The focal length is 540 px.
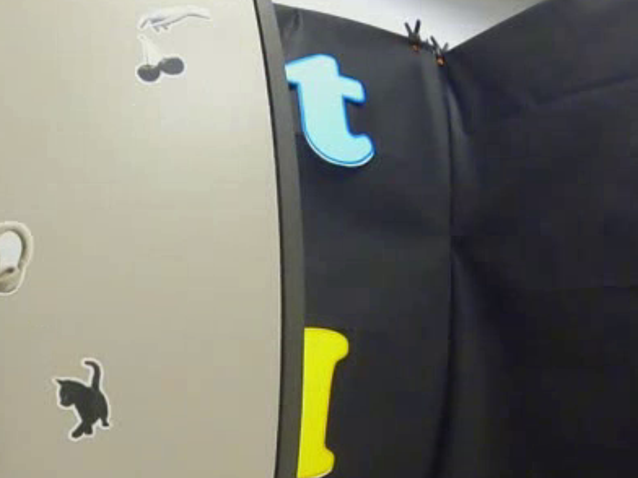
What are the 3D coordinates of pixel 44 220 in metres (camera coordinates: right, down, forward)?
(-0.171, -0.017, 0.298)

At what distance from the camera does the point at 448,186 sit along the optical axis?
106.1 centimetres

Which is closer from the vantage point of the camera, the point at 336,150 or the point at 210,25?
the point at 210,25

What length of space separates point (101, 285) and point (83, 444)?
0.119 metres

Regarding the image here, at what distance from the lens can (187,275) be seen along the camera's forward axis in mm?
327

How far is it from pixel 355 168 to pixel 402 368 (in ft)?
1.355

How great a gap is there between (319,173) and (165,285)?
643 millimetres

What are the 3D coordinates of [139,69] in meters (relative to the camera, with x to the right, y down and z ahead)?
(-0.118, -0.143, 0.345)

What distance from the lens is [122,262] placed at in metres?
0.312

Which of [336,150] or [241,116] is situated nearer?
[241,116]

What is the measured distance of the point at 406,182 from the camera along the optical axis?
100.6cm

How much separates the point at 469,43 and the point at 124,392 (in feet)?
3.639

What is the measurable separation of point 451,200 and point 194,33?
0.787m

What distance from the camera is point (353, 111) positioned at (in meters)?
0.990

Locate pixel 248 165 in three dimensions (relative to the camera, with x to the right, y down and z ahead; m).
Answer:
(-0.047, -0.058, 0.358)

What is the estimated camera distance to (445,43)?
4.125 feet

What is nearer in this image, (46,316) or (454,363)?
(46,316)

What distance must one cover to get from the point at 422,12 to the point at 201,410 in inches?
53.03

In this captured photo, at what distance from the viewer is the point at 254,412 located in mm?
326

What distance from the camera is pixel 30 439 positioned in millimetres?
266

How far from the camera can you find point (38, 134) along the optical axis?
0.308 m
